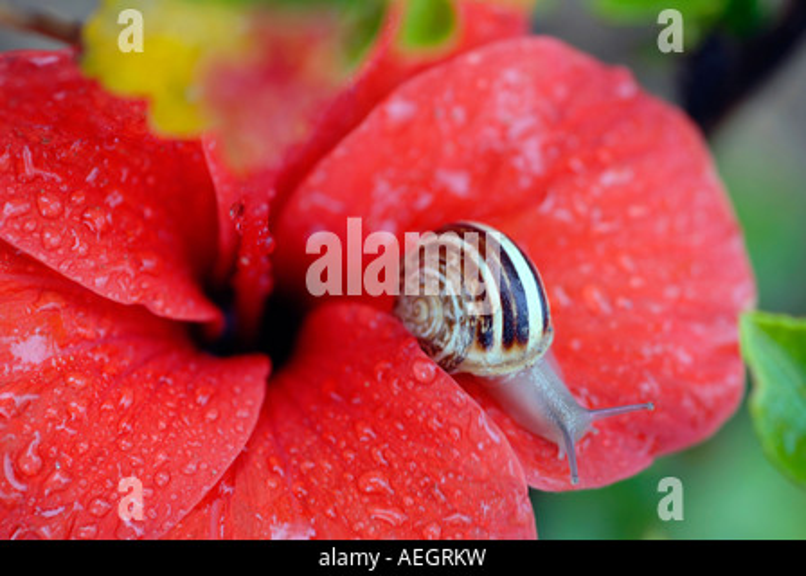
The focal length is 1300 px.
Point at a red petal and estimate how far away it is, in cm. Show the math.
Location: (573, 225)
Opposite edges: (400, 89), (742, 391)
Apparent span = √((742 − 400)² + (391 − 89)²) = 456 px
Real span ≈ 5.3 cm
Depth = focal length × real span ÷ apparent span = 1300 × 5.3 ÷ 456 = 15.1 cm
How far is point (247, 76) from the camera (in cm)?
9.6
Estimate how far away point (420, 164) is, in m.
0.147
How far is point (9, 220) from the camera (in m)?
0.126
